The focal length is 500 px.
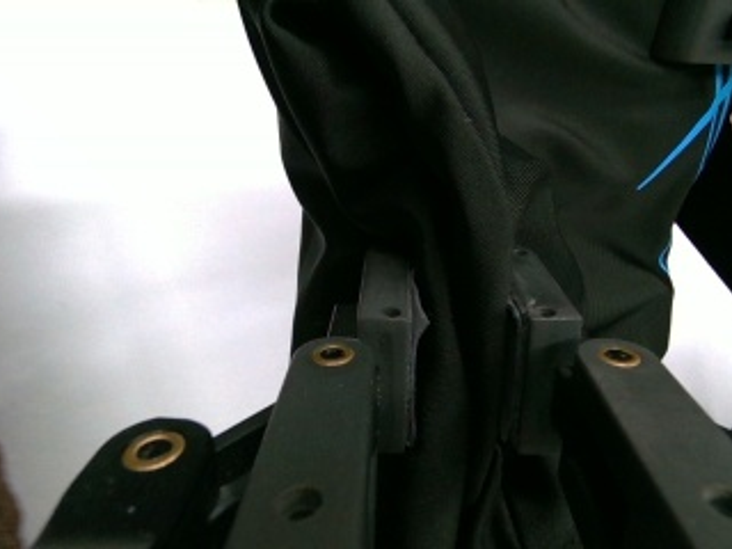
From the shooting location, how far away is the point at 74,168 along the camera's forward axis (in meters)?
0.29

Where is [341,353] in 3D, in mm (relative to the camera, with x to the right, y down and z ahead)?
(-3, 12, 76)

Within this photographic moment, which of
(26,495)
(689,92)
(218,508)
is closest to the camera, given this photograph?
(218,508)

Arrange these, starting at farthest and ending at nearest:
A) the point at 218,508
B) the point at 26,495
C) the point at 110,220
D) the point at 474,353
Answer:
1. the point at 110,220
2. the point at 26,495
3. the point at 474,353
4. the point at 218,508

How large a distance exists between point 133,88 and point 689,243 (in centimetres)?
54.4

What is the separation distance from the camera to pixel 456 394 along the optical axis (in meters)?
0.09

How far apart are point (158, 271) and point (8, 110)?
0.13 metres

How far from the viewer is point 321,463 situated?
54mm

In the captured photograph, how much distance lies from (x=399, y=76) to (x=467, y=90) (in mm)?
13

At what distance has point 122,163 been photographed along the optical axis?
30.8 cm

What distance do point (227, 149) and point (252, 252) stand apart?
0.08 meters

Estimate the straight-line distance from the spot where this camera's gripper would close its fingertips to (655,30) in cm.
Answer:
11.1

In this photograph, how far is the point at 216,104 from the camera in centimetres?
35.8

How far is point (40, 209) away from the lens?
0.907 feet

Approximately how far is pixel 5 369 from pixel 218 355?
0.09 meters

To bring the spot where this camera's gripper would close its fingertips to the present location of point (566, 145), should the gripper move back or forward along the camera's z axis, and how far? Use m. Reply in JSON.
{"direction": "forward", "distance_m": 0.042}

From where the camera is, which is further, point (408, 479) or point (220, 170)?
point (220, 170)

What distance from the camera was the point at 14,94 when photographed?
0.999 feet

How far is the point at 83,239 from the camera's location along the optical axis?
0.908 feet

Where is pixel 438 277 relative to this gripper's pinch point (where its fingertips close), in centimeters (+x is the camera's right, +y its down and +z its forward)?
(-0.7, -0.7, -2.1)

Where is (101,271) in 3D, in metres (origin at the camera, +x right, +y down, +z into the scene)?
(-0.137, -0.002, 0.272)

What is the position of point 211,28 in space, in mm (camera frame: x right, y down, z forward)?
(-118, -190, 393)

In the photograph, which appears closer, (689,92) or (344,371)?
(344,371)

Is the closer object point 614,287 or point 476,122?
point 476,122

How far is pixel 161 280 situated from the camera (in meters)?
0.28

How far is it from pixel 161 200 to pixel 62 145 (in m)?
0.06

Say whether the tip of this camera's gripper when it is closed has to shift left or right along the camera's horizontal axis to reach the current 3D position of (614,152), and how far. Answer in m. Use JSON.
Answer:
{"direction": "right", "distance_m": 0.063}
